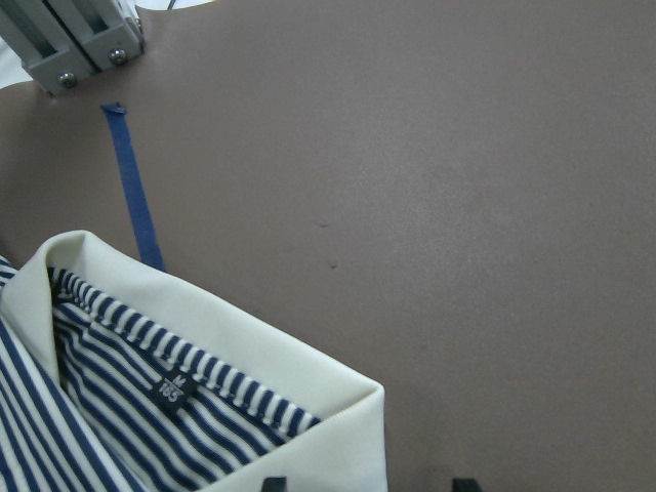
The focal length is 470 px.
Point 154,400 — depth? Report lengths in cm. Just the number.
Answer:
18.3
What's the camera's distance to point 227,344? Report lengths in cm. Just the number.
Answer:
18.5
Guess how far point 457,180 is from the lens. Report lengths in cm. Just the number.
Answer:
21.1
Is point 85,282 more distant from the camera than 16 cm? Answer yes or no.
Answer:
yes
